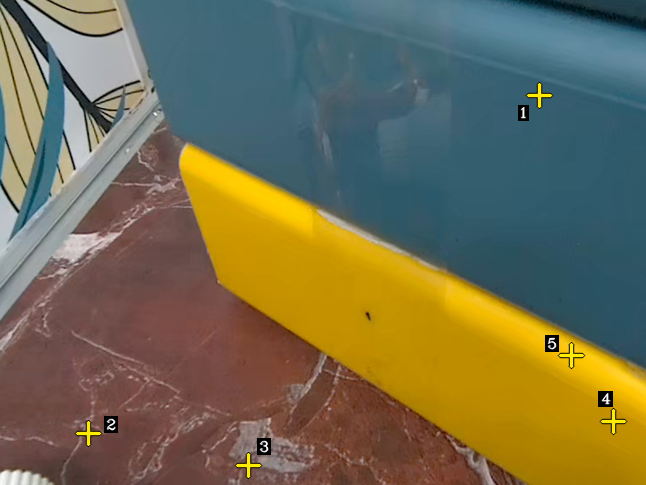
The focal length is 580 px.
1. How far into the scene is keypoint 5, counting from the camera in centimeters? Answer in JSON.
{"estimate_cm": 13.8}
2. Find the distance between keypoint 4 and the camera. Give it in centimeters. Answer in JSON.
{"estimate_cm": 13.9}
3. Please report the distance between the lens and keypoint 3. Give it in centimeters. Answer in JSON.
{"estimate_cm": 21.5}
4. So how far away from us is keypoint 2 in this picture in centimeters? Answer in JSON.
{"estimate_cm": 23.4}
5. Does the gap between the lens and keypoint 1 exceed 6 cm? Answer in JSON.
{"estimate": true}
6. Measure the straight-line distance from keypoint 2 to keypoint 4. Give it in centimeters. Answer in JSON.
{"estimate_cm": 18.6}
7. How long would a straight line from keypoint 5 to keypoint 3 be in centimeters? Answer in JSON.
{"estimate_cm": 12.5}
